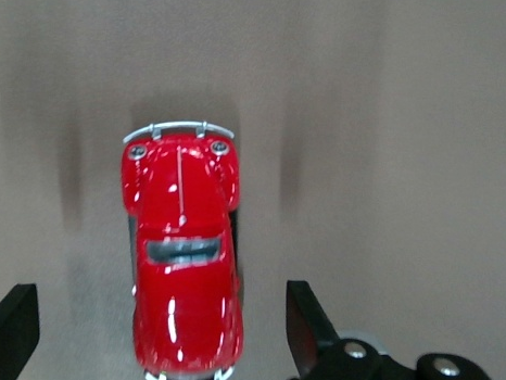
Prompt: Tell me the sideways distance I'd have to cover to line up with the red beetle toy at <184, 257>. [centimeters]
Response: right by 0.8

